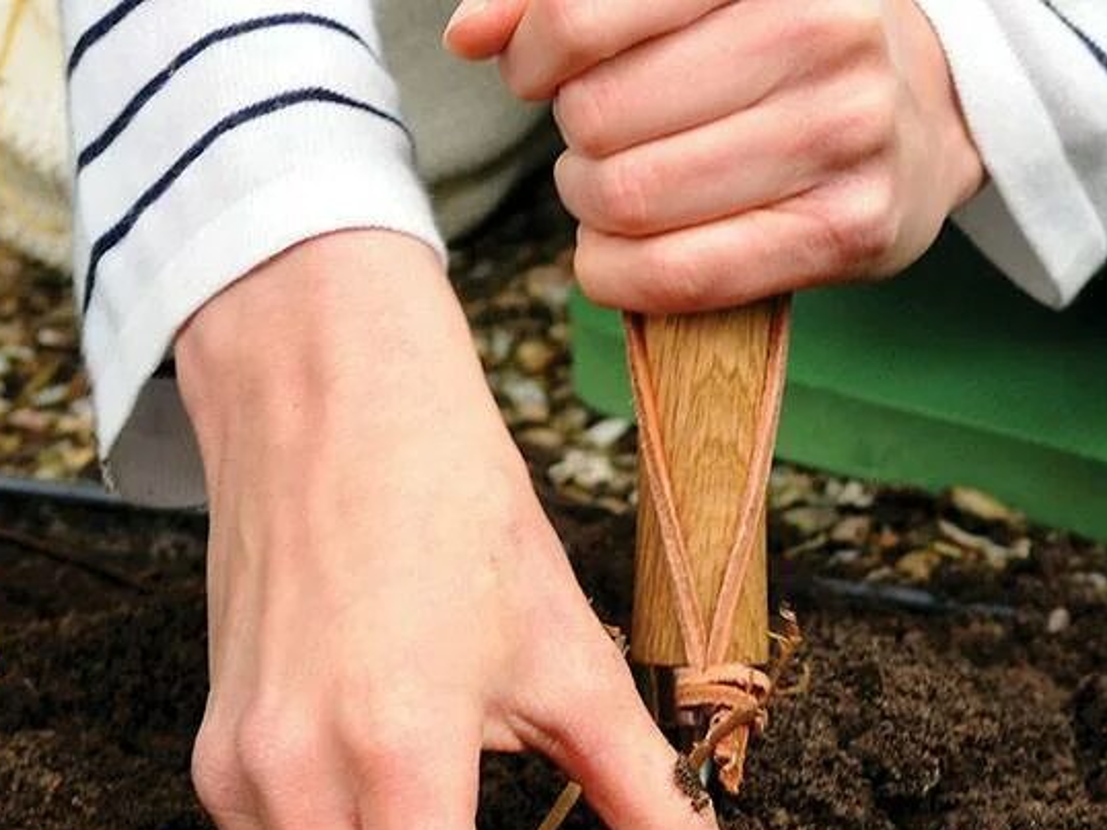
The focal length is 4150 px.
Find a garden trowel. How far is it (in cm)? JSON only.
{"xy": [706, 524], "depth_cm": 92.4}
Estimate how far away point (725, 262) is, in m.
0.90
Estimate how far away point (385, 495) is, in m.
0.85
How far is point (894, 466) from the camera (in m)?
1.18
